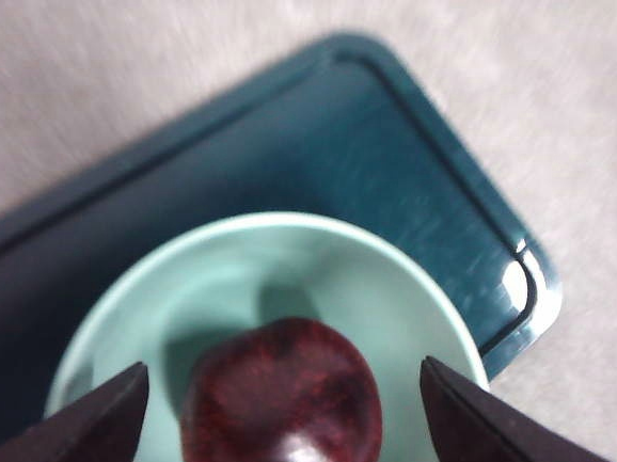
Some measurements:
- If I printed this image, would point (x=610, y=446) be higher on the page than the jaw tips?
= no
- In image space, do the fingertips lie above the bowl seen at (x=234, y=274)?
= no
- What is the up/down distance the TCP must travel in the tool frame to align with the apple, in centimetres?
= 1.7 down
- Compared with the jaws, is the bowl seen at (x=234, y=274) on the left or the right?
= left
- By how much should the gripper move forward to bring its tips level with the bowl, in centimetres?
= 6.8
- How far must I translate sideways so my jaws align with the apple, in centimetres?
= 0.2 left
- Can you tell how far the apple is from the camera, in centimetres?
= 13.0
